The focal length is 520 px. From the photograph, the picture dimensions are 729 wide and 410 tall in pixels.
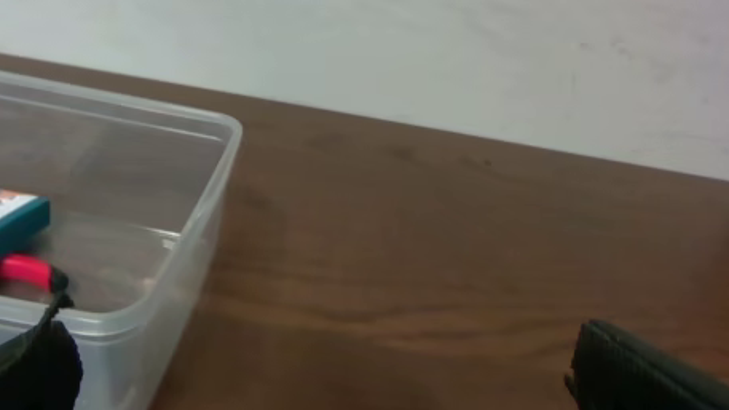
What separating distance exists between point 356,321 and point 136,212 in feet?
0.577

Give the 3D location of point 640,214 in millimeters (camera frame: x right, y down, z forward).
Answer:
(280, 9, 553)

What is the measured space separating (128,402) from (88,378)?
33mm

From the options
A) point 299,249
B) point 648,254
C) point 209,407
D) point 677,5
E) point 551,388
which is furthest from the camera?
point 677,5

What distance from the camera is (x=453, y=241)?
439 millimetres

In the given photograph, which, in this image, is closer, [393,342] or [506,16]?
[393,342]

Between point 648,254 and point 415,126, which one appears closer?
point 648,254

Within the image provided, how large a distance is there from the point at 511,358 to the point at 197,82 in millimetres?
452

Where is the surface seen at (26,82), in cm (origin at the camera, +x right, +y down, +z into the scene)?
(-22.0, -8.0, 31.4)

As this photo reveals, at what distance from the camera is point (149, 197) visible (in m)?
0.355

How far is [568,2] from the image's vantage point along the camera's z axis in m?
0.553

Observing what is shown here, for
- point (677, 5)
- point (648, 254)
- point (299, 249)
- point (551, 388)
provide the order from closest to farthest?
point (551, 388), point (299, 249), point (648, 254), point (677, 5)

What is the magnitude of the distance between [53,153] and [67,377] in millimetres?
308

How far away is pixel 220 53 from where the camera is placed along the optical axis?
1.877ft

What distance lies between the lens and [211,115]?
1.044ft

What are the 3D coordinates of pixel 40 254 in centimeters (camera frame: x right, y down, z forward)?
(-21.3, 3.3, 32.4)

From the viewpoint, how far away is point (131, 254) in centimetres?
34.3

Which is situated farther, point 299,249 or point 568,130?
point 568,130

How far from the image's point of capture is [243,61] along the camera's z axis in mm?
578

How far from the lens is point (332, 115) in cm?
60.2

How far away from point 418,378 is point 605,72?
1.470ft

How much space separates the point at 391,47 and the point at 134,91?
29.1 centimetres

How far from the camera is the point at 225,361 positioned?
0.292 m
